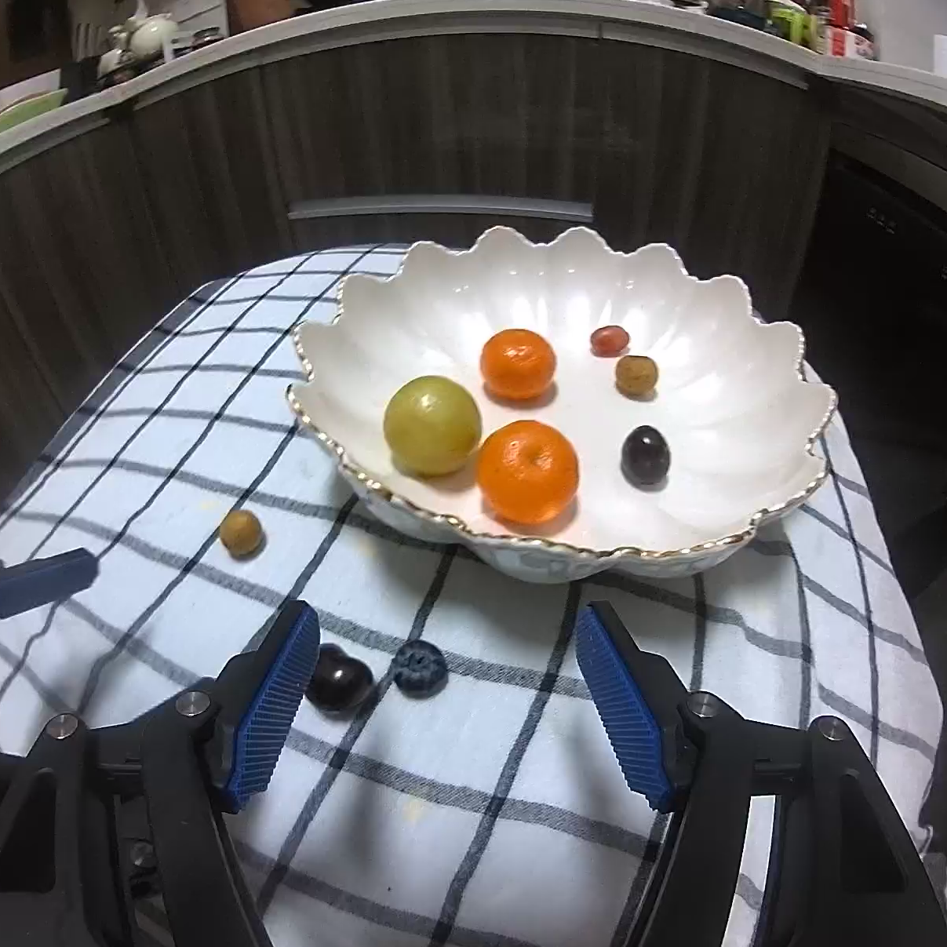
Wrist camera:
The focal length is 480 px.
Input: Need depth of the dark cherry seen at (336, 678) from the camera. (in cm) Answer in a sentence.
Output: Seen from the camera, the dark cherry seen at (336, 678) lies at a depth of 16.5 centimeters.
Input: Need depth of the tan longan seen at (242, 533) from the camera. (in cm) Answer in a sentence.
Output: Seen from the camera, the tan longan seen at (242, 533) lies at a depth of 22.1 centimeters.
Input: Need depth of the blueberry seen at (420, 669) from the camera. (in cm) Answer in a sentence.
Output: Seen from the camera, the blueberry seen at (420, 669) lies at a depth of 17.4 centimeters.
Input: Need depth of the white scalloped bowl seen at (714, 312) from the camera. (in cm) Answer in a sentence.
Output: Seen from the camera, the white scalloped bowl seen at (714, 312) lies at a depth of 27.2 centimeters.
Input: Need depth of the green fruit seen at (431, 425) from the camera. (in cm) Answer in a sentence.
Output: Seen from the camera, the green fruit seen at (431, 425) lies at a depth of 21.8 centimeters.
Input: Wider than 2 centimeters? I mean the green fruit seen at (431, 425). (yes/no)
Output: yes
